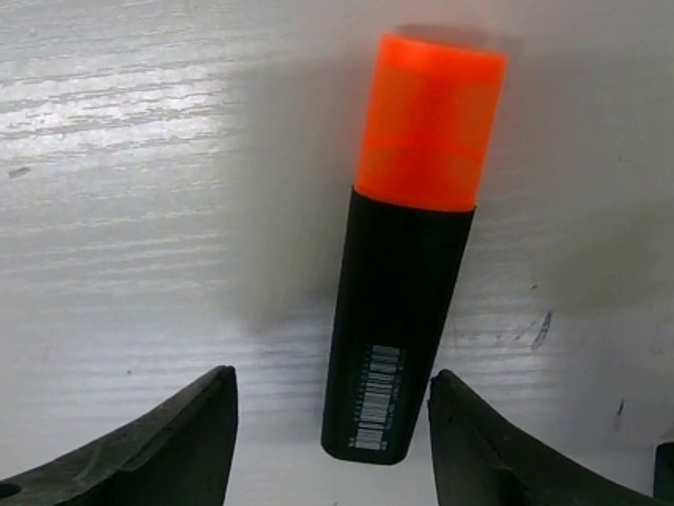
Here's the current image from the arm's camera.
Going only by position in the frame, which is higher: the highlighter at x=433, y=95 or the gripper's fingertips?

The highlighter at x=433, y=95.

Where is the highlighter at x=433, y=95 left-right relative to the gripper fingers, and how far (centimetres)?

Right: 2.1 centimetres.

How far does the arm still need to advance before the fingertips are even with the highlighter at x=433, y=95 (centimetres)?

2.8 centimetres.

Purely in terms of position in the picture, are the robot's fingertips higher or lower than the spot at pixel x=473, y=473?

Higher.

